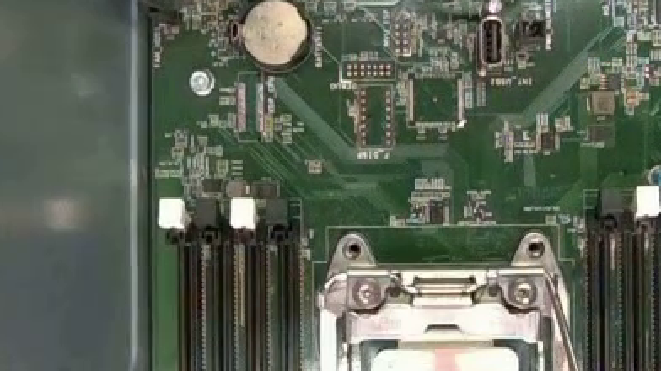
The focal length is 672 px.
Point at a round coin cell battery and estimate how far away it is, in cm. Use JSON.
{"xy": [272, 34], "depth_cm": 20.1}
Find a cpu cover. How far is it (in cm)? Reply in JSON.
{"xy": [439, 295], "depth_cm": 19.9}
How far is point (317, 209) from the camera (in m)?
0.206
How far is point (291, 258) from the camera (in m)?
0.204
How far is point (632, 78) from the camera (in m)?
0.206
